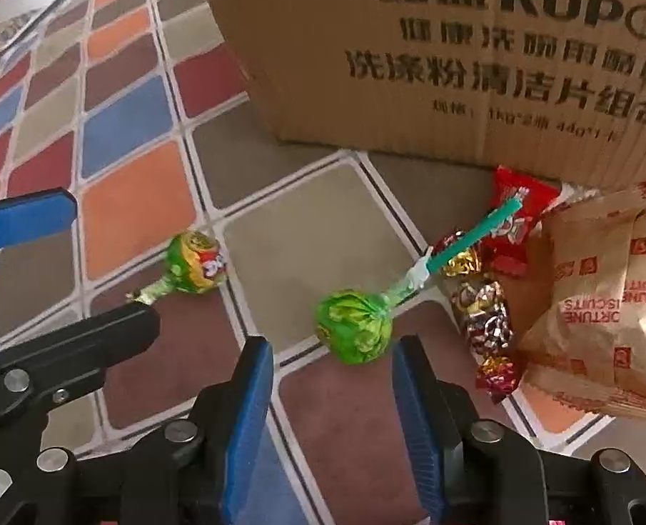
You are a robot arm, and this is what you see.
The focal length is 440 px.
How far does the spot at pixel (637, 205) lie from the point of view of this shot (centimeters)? 11.7
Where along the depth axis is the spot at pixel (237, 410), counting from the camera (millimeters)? 84
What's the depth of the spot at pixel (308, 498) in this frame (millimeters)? 133
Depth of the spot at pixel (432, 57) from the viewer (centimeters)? 13.1
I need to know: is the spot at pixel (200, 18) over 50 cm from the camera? no
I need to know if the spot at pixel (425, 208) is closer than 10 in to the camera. yes
